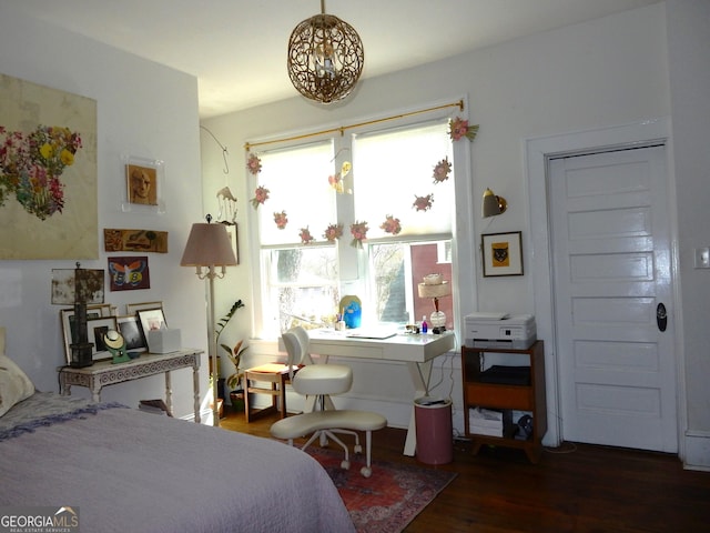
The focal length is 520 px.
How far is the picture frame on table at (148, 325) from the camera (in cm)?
377.3
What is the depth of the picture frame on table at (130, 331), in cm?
360.4
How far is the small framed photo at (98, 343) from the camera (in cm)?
338.5
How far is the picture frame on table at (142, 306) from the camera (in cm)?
377.3
